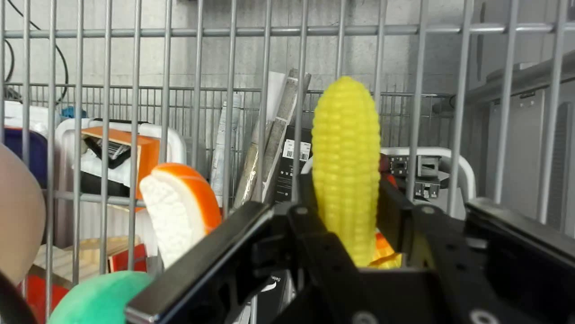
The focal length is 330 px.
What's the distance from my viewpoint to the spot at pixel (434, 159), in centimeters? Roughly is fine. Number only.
64
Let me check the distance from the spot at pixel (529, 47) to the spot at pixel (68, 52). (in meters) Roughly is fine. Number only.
1.18
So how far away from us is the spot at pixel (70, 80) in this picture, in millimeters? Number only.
1031
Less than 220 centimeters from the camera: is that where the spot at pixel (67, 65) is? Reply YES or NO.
YES
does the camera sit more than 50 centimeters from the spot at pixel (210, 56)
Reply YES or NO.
YES
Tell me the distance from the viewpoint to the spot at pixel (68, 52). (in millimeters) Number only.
1029
